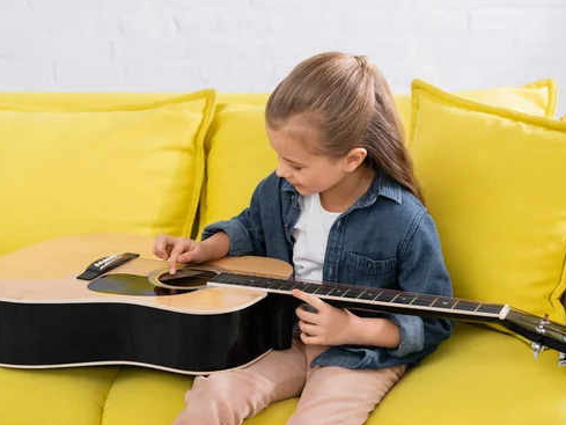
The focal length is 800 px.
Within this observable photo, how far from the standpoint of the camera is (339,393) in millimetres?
1356

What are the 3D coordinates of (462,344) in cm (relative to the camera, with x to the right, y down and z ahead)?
(34, 25, 152)

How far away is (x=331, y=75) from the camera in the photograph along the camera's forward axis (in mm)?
1418

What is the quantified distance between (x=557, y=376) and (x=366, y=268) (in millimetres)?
383

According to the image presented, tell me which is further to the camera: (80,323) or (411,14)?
(411,14)

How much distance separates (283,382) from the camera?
1434 millimetres

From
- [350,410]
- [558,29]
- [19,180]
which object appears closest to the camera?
[350,410]

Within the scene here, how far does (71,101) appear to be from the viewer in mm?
2084

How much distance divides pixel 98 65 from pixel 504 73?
4.22ft

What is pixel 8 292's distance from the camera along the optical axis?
149cm

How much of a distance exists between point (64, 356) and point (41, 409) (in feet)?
0.33

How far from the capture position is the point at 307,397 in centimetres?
137

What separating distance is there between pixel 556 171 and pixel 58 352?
991mm

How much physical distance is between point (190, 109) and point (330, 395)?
2.86 feet

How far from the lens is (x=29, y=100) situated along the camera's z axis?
2.10m

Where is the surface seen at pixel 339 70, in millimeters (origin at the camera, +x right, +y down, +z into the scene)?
(102, -255, 1427)

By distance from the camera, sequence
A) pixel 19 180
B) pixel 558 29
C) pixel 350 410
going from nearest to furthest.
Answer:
pixel 350 410
pixel 19 180
pixel 558 29

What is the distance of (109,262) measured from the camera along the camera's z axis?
5.29 ft

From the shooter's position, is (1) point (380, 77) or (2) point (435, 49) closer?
(1) point (380, 77)

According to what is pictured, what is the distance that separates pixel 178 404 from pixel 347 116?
0.59 meters

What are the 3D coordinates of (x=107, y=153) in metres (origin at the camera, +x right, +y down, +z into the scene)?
(-0.41, -0.14, 1.88)

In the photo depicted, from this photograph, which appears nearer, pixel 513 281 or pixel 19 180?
pixel 513 281

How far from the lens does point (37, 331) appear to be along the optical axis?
1.46m
